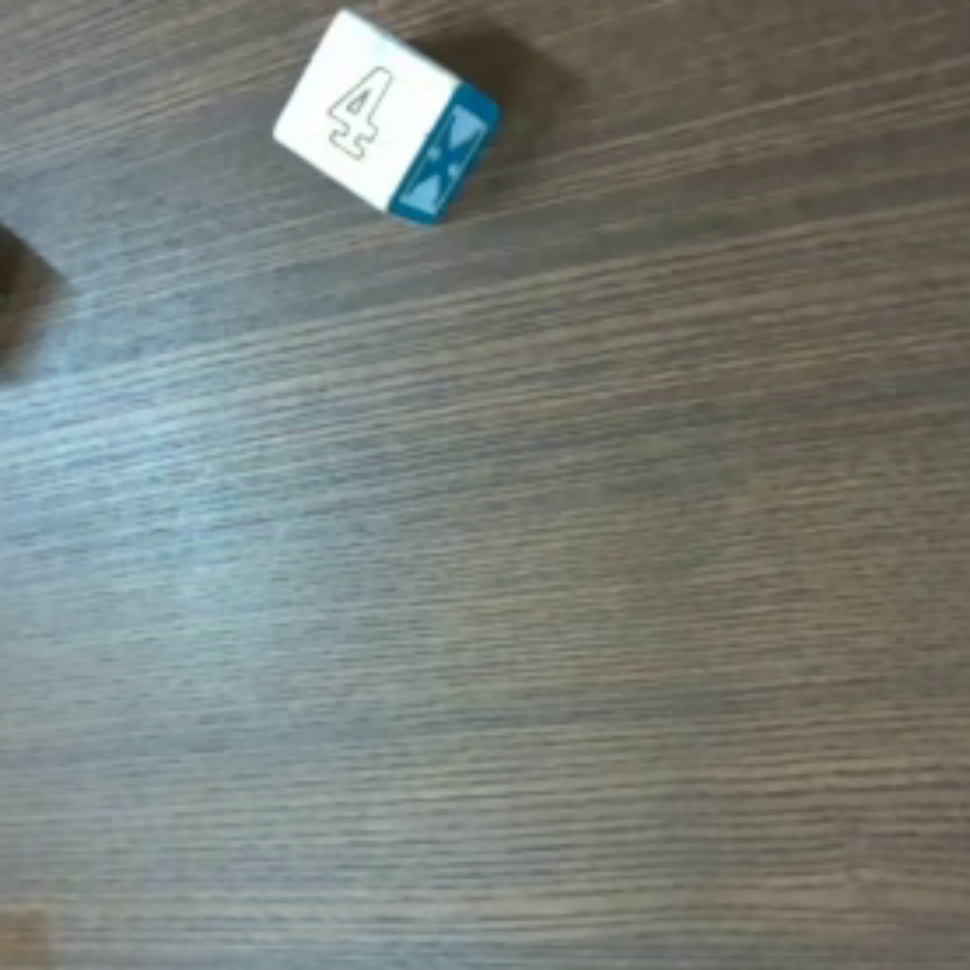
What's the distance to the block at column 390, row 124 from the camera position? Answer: 22.6 centimeters
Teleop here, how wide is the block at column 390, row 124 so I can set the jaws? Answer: 4.0 centimeters
